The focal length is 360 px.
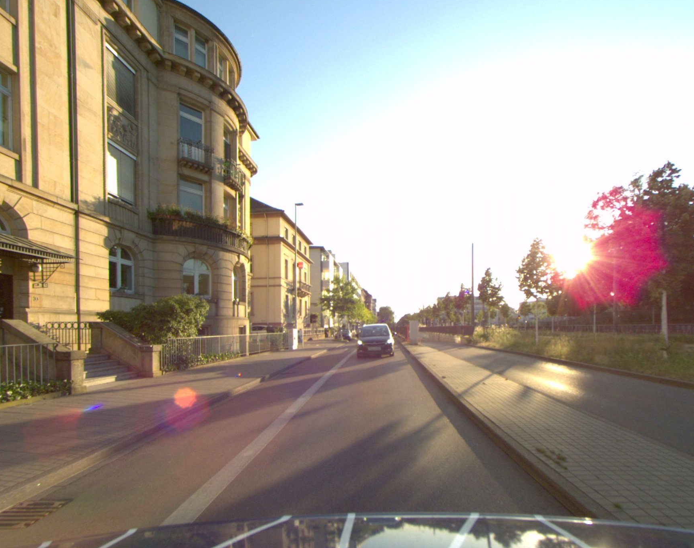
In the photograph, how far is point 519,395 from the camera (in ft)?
23.7

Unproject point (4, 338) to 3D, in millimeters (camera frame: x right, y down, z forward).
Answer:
(-7318, 1388, 7761)

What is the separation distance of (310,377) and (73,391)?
6426mm

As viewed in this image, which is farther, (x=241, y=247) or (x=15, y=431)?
(x=241, y=247)

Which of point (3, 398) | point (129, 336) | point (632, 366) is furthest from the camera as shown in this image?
point (129, 336)

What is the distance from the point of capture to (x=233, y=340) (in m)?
18.4

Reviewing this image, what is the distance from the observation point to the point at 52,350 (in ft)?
26.1

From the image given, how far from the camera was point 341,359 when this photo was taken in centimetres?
1776

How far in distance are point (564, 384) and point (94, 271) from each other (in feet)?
50.8

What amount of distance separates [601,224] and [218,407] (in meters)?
68.3

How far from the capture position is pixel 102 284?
13546 millimetres

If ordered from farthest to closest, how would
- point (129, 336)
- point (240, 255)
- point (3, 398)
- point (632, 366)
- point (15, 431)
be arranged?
1. point (240, 255)
2. point (129, 336)
3. point (632, 366)
4. point (3, 398)
5. point (15, 431)

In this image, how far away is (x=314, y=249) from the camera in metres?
57.1

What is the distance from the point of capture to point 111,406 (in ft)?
23.2

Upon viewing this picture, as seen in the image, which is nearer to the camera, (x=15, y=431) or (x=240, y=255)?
(x=15, y=431)

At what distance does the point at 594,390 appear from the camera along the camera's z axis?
799cm

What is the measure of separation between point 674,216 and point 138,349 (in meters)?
16.1

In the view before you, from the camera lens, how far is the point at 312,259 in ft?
187

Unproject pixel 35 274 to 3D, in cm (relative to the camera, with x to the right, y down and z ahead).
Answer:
(-916, 5, 1097)

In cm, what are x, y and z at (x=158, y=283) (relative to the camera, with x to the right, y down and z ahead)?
(-834, 51, 1640)

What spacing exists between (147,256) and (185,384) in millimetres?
8410

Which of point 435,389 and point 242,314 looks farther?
point 242,314

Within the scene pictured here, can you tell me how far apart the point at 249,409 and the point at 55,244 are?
9143 mm
